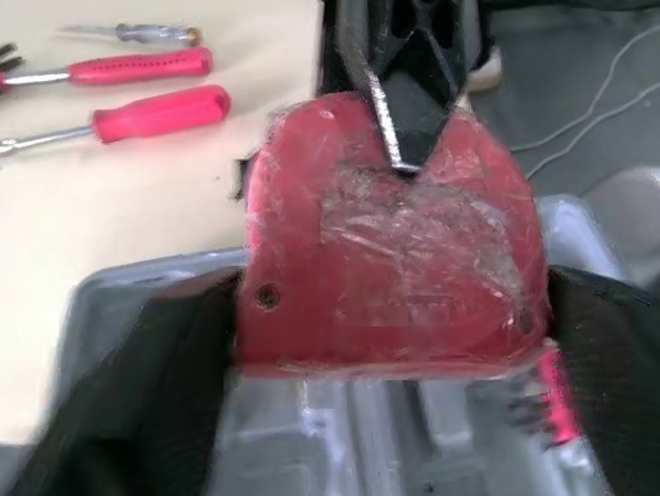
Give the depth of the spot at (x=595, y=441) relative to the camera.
About 8.0 centimetres
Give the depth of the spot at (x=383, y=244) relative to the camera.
About 9.2 centimetres
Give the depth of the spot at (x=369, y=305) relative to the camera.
About 8.9 centimetres
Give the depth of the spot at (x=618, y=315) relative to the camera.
About 7.3 centimetres
